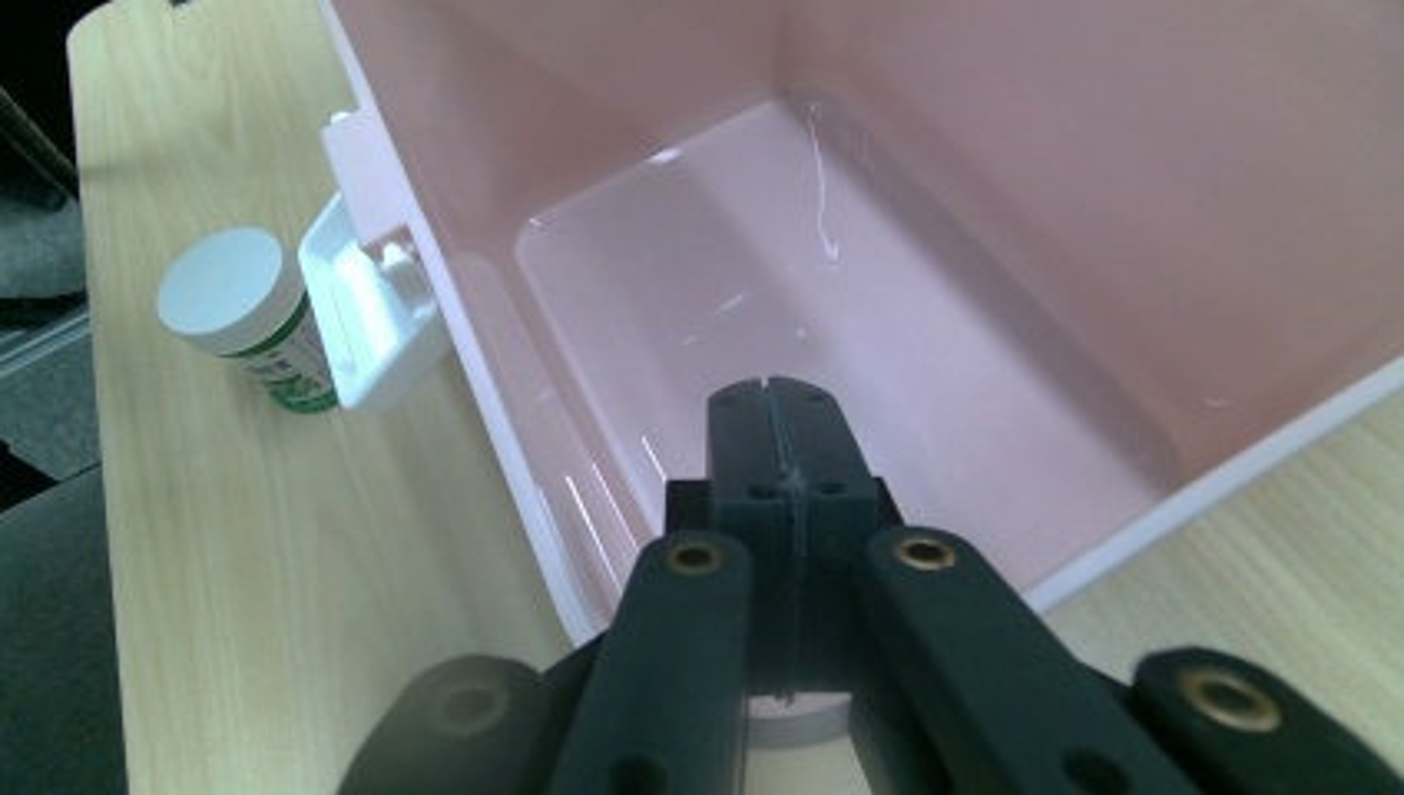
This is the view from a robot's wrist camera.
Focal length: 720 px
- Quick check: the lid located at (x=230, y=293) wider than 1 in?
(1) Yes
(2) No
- 1
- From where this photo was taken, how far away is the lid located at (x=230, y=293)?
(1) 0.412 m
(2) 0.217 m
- 2
